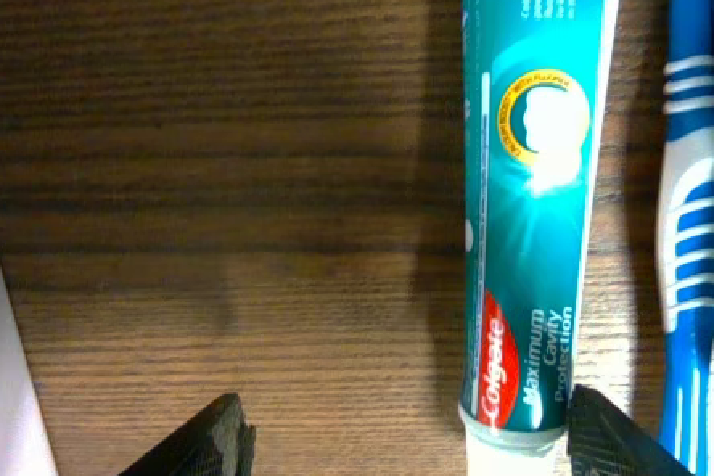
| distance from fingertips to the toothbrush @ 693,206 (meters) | 0.07 |
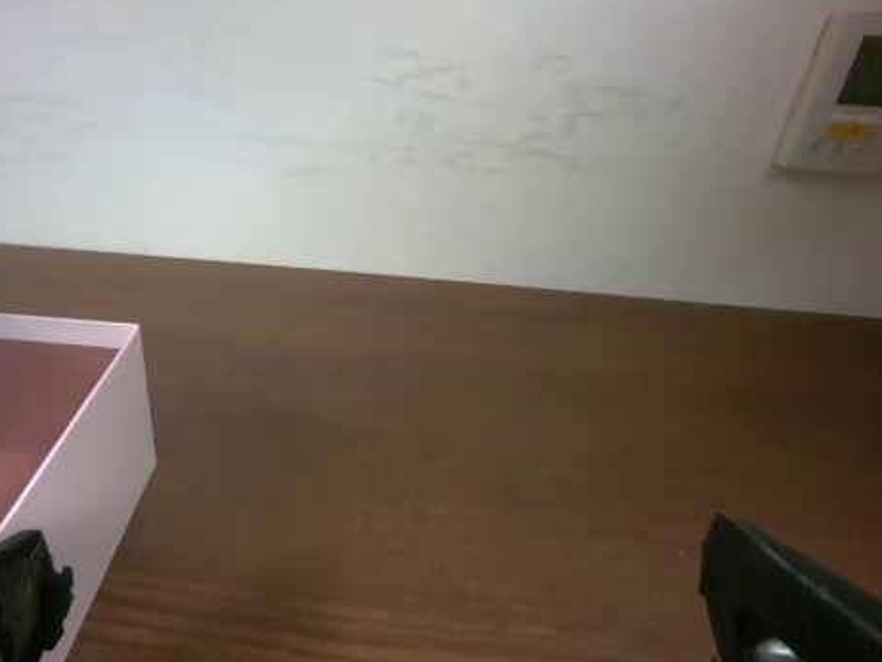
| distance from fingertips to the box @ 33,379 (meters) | 0.29 |
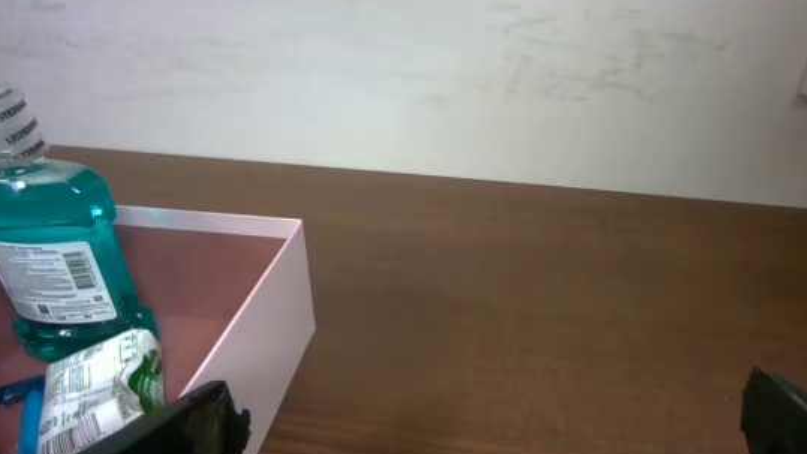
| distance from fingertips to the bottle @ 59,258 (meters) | 0.29 |
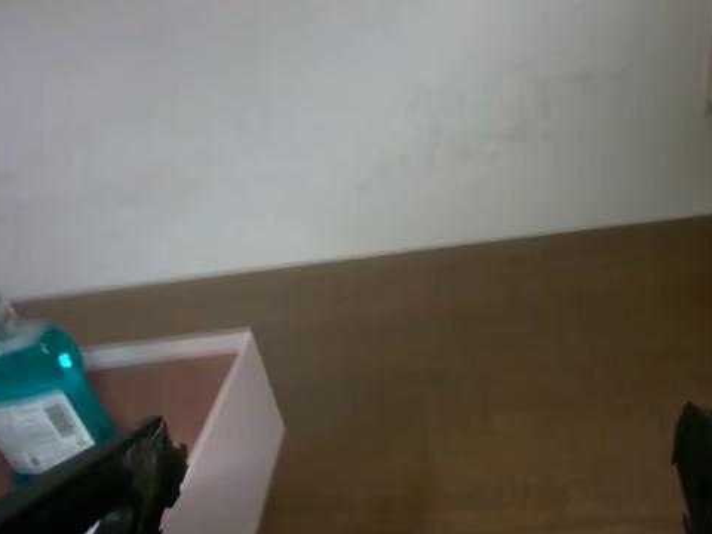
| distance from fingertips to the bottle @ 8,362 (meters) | 0.29 |
